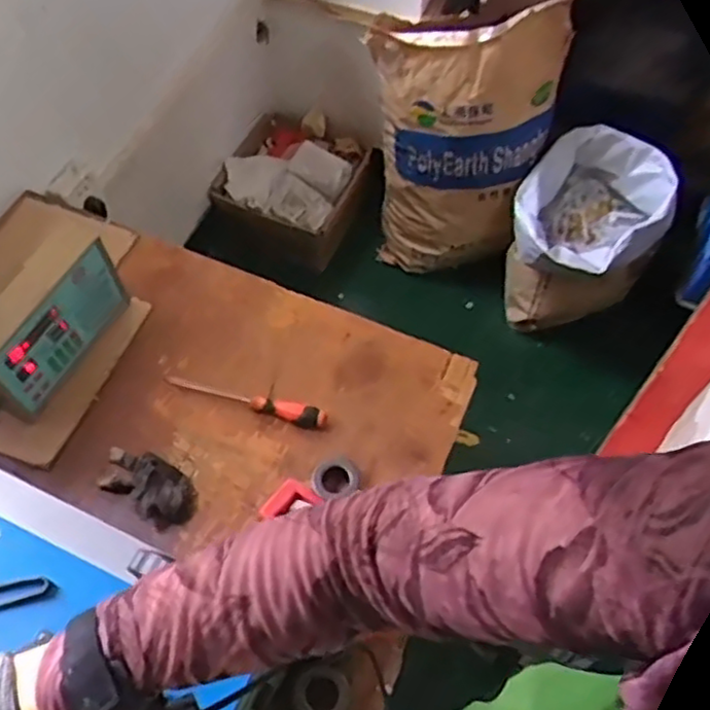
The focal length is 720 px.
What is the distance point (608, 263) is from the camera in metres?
1.504

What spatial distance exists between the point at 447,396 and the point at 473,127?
690 millimetres

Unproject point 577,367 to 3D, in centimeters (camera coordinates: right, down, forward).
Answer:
(51.9, 3.0, 168.1)

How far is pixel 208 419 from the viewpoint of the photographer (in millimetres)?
969

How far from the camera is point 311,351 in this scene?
103.9 centimetres

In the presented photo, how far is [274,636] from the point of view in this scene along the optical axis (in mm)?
399

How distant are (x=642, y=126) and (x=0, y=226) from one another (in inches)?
58.31

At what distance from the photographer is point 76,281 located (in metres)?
0.923

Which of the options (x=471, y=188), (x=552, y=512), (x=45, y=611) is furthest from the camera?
(x=471, y=188)

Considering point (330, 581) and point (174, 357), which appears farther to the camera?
point (174, 357)

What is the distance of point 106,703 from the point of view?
15.06 inches

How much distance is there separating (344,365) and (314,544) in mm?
639

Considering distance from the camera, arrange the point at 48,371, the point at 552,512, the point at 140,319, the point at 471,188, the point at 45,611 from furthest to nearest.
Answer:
the point at 471,188 > the point at 140,319 > the point at 48,371 > the point at 45,611 > the point at 552,512

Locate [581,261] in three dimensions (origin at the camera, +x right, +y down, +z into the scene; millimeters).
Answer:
(477, -196, 1518)

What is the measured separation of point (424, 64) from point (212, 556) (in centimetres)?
120.2

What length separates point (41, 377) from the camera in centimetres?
93.3

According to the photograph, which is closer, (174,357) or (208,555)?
(208,555)

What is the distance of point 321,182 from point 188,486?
1028 mm

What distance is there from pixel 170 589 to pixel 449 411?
2.086ft

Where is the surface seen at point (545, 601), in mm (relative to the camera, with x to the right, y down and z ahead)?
(82, 106, 309)

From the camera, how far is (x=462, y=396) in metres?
0.997

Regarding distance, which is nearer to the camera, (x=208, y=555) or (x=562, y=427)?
(x=208, y=555)

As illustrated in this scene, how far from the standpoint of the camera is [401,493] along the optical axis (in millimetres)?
387
